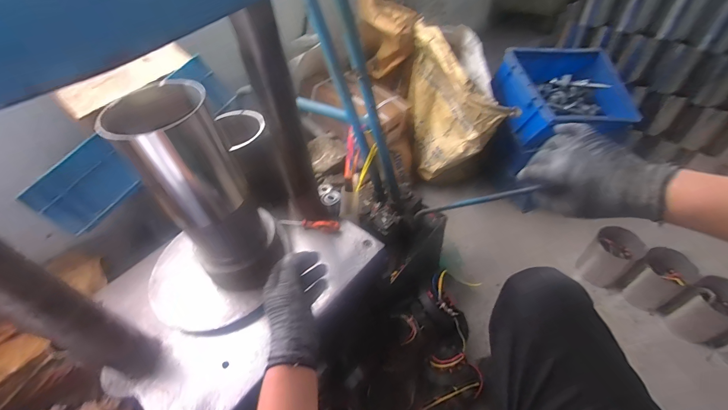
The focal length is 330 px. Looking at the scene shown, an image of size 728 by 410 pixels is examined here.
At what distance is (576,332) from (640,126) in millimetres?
1267

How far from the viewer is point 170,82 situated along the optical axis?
428 millimetres

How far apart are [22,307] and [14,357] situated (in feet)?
2.030

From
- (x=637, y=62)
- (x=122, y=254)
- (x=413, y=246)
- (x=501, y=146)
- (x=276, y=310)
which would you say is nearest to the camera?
(x=276, y=310)

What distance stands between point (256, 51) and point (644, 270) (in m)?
1.155

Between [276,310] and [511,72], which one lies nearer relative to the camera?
[276,310]

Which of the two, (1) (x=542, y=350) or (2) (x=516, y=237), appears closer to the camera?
(1) (x=542, y=350)

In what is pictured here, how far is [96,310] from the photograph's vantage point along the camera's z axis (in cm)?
44.7

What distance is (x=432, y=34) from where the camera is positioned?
100.9cm

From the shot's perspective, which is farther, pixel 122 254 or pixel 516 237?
pixel 516 237

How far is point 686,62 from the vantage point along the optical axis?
112.1 cm

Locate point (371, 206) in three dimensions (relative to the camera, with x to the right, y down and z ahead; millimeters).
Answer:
(19, 3, 871)

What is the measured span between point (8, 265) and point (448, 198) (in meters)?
1.212

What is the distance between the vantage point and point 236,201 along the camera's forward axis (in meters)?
0.515

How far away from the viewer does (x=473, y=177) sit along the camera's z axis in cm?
124.5

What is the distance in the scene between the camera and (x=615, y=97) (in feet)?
3.784

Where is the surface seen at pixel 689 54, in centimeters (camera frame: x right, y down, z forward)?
(108.5, -50.2, 109.9)

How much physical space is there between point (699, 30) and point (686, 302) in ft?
3.126

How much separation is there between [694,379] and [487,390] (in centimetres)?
60.9

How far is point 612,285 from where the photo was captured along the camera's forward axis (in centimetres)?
105.4

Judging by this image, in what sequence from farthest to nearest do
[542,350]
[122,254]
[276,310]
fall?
[122,254]
[542,350]
[276,310]

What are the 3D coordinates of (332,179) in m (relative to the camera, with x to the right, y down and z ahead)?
(-0.087, -0.070, 0.903)

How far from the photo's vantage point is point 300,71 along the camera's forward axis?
1.139 metres
